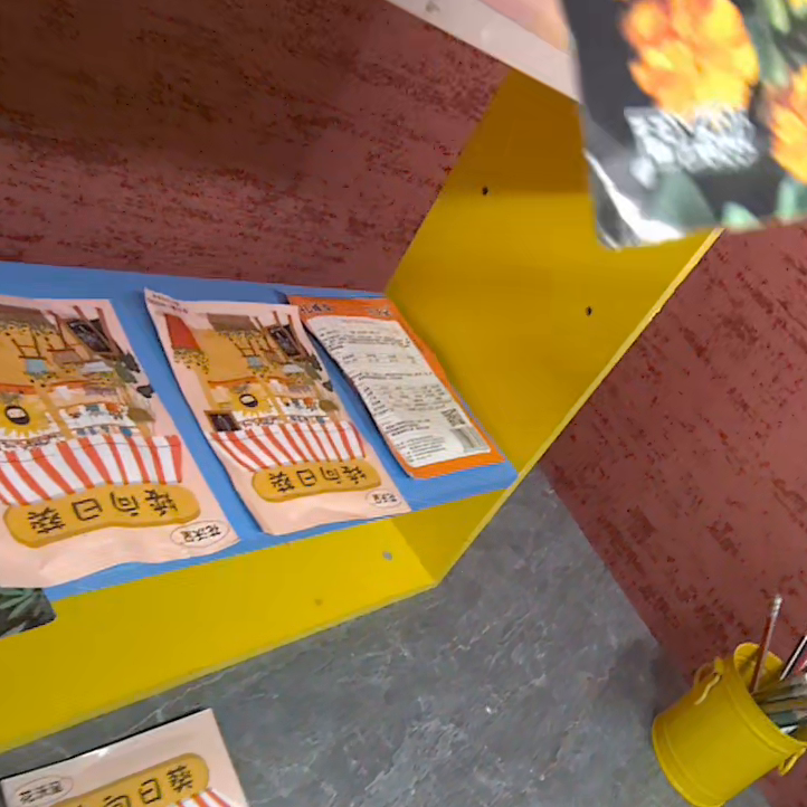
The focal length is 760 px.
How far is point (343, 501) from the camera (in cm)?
44.8
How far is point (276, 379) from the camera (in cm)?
48.3
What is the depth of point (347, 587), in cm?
59.7
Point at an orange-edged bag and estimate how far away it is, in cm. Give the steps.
Pixel: (430, 429)
Edge pixels: (340, 298), (459, 471)
Apparent size = sqrt((459 - 340)^2 + (471 - 298)^2) = 210 px
True size ≈ 16.7 cm
Depth = focal length * true size / apparent size = 760 * 16.7 / 210 = 60.4 cm
